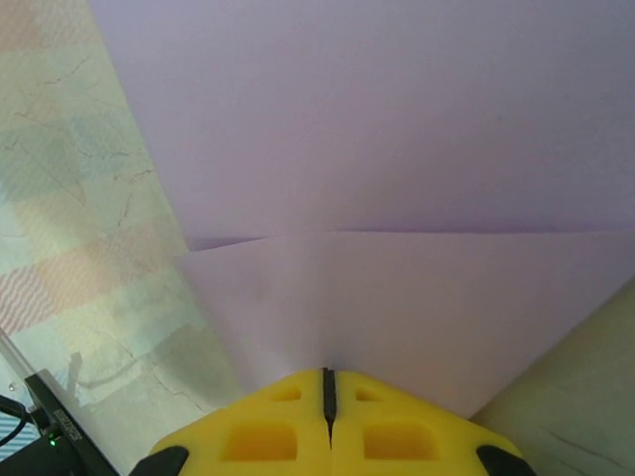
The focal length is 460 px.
The estimated depth of the point at column 57, row 411 from the camera is three hundred eighty-five millimetres.
The estimated depth of the point at column 386, row 15 from the camera is fifty-eight millimetres.
The estimated depth of the point at column 399, row 244 from the camera is seventy-one millimetres.
The estimated depth of the point at column 85, row 102 from the camera is one hundred thirty-one millimetres.
The estimated depth of the point at column 178, row 222 from the camera is one hundred nineteen millimetres.
The estimated depth of the point at column 192, row 409 from the camera is one hundred sixty-four millimetres.
Measured from the camera, the point at column 329, row 125 is seventy-one millimetres away.
